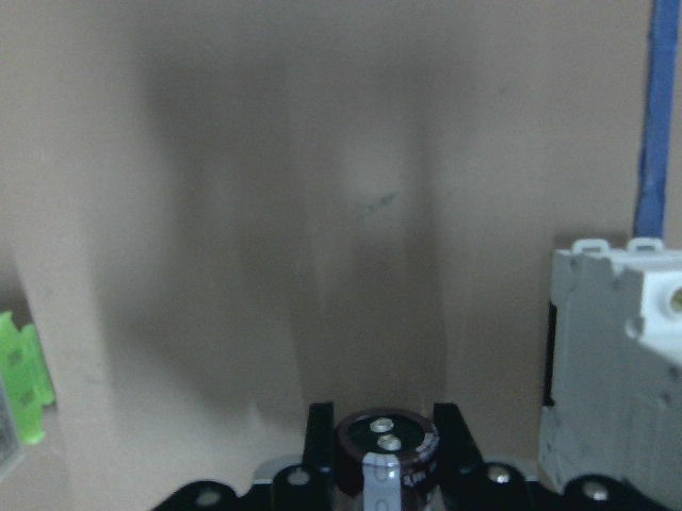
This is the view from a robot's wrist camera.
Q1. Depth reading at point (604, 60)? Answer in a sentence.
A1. The camera is separated from point (604, 60) by 5.8 inches.

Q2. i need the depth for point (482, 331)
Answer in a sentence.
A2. Along the camera's viewing axis, point (482, 331) is 6.3 inches out.

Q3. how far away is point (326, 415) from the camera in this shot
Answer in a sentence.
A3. The estimated depth of point (326, 415) from the camera is 5.9 inches.

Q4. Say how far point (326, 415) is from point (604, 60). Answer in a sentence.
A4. Point (326, 415) and point (604, 60) are 5.4 inches apart.

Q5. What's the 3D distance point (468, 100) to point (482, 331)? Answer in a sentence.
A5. In the real scene, point (468, 100) and point (482, 331) are separated by 2.9 inches, point to point.

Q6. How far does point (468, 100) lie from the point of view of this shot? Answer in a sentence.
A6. Point (468, 100) lies at roughly 5.8 inches from the camera.

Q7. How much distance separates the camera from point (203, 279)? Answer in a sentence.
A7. Point (203, 279) sits 5.9 inches from the camera.

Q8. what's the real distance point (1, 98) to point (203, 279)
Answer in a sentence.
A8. distance from point (1, 98) to point (203, 279) is roughly 2.9 inches

